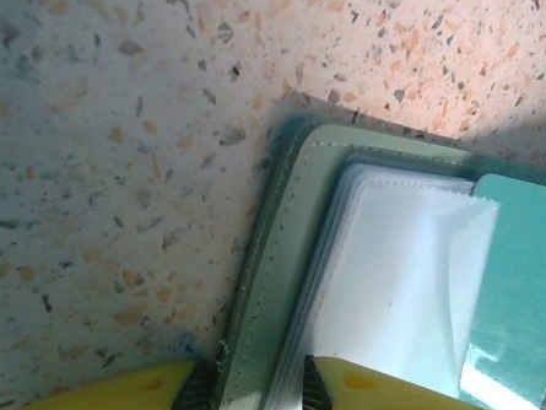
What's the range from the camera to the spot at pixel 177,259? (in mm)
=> About 77 millimeters from the camera.
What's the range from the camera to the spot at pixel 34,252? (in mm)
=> About 63 millimeters from the camera.
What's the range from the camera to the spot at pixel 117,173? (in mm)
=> About 66 millimeters from the camera.
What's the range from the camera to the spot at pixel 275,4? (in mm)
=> About 70 millimeters from the camera.
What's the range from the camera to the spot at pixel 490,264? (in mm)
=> About 114 millimeters from the camera.
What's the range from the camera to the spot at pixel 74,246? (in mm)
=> About 66 millimeters from the camera.
